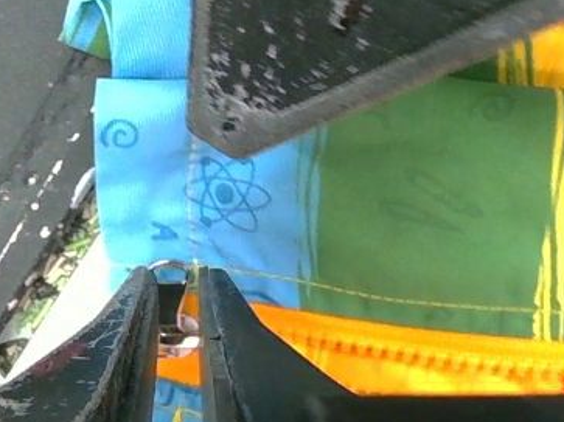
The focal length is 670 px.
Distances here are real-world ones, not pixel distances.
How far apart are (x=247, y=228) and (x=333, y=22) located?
0.065m

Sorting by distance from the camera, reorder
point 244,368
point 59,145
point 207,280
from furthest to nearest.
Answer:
1. point 59,145
2. point 207,280
3. point 244,368

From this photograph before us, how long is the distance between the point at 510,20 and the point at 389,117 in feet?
0.223

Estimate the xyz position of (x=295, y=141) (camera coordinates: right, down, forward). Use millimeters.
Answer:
(2, -14, 137)

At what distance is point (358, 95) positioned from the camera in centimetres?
8.8

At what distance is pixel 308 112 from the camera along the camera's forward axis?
9.5 cm

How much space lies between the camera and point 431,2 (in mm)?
76

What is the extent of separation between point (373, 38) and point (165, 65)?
0.062 meters

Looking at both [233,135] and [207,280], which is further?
[207,280]

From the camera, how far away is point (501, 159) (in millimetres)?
137

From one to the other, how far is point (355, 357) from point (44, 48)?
0.099 meters

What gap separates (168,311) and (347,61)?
0.258 ft

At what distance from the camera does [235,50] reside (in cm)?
9.7

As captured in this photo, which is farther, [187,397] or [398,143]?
[187,397]

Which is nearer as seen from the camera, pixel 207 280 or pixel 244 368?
pixel 244 368

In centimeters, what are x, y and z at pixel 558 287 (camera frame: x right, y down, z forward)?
(5.5, 1.5, 14.3)

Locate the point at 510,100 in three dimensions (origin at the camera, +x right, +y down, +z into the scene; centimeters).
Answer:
(4.5, -2.2, 13.9)

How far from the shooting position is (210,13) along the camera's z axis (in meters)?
0.095

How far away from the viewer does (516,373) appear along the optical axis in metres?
0.151

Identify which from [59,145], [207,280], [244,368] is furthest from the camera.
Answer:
[59,145]

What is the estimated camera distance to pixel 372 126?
138 millimetres

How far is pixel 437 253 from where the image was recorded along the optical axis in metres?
0.141
